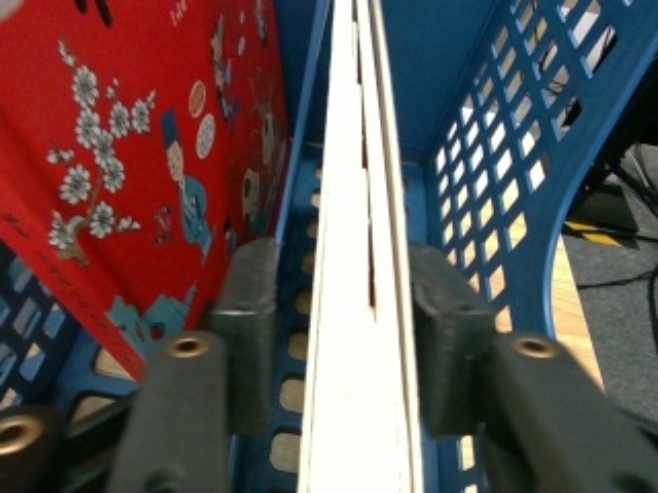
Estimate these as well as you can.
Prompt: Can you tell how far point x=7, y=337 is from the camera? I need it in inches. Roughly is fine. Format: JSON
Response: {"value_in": 5}

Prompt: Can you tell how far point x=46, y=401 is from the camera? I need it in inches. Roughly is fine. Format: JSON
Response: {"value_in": 7}

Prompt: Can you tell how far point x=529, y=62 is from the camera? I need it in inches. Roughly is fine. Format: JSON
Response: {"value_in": 7}

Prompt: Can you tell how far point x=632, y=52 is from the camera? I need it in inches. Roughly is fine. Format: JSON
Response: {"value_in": 5}

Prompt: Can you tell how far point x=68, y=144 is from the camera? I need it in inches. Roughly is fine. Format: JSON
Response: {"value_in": 3}

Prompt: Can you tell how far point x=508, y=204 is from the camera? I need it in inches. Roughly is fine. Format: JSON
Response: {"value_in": 12}

